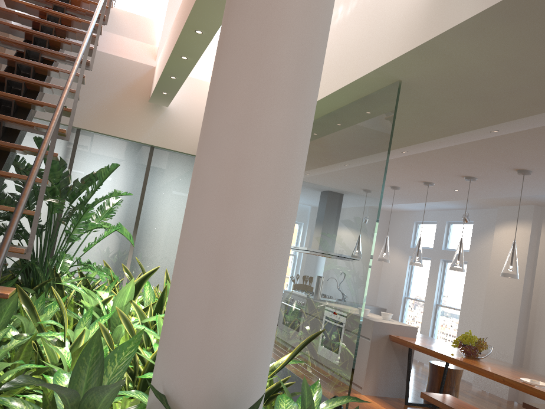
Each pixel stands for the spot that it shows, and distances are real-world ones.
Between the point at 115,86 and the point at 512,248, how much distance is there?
165 inches

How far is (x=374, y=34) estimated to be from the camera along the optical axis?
8.16ft

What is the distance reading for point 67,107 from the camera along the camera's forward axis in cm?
527

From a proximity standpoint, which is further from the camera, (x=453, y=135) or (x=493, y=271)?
(x=493, y=271)

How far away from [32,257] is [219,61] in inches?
122

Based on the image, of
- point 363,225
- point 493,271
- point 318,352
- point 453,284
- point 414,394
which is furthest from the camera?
point 453,284

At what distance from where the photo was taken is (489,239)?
8148mm

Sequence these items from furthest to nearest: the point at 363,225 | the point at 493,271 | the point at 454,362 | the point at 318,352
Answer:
the point at 493,271, the point at 454,362, the point at 318,352, the point at 363,225

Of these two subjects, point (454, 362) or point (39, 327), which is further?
point (454, 362)

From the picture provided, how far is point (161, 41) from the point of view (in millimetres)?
5653

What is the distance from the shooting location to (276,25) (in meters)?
1.45

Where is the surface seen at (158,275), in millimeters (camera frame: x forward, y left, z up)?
(5589, 1219, -757)

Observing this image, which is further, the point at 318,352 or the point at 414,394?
the point at 414,394

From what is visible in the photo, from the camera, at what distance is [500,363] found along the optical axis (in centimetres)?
519

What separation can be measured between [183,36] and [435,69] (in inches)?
76.6

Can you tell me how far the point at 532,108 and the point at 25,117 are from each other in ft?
9.44

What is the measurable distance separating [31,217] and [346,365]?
8.92 feet

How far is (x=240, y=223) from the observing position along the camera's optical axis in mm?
1394

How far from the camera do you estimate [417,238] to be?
33.0 feet

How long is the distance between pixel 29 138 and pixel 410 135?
3795mm

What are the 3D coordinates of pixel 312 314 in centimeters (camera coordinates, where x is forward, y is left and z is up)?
(285, -22, -60)

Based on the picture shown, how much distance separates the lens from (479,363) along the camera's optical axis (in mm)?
4854

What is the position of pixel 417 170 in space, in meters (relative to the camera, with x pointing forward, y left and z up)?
(5.61, -1.56, 0.36)
